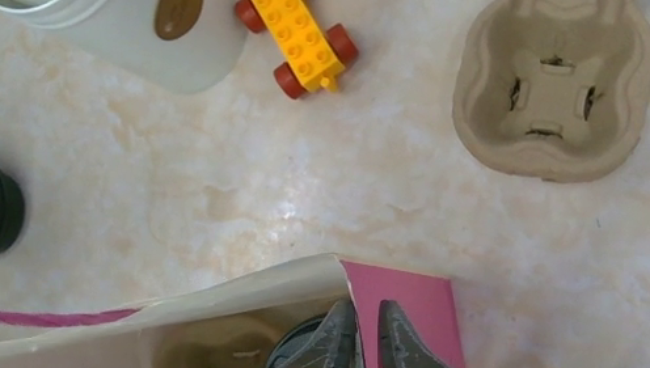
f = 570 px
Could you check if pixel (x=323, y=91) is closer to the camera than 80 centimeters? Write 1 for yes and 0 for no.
1
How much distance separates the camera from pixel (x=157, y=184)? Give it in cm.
48.2 centimeters.
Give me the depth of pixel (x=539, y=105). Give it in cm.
35.1 centimeters.
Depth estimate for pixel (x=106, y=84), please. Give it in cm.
51.5 centimeters.
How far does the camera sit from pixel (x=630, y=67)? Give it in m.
0.298 meters.
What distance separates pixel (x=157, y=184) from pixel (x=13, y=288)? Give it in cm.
17.1 centimeters.
